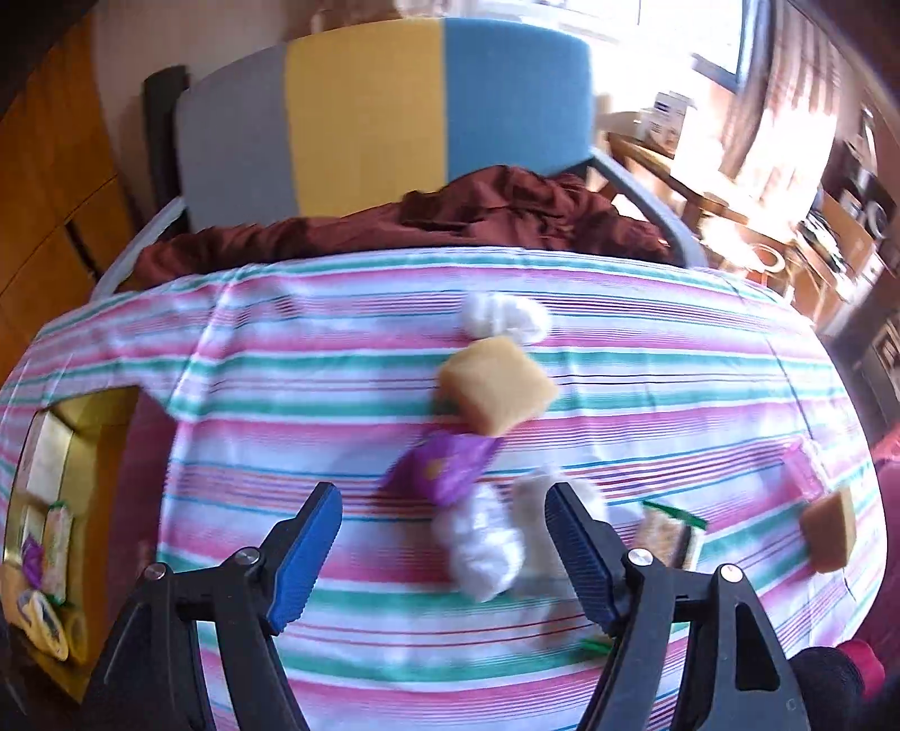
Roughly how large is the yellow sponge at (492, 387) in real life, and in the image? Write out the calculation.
Actual size ~ 6.1 cm
Endpoints: (462, 415), (527, 357)
Size in the image = sqrt((527 - 462)**2 + (415 - 357)**2) = 87 px
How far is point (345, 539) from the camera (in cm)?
19.5
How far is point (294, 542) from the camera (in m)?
0.081
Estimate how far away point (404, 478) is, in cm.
20.5
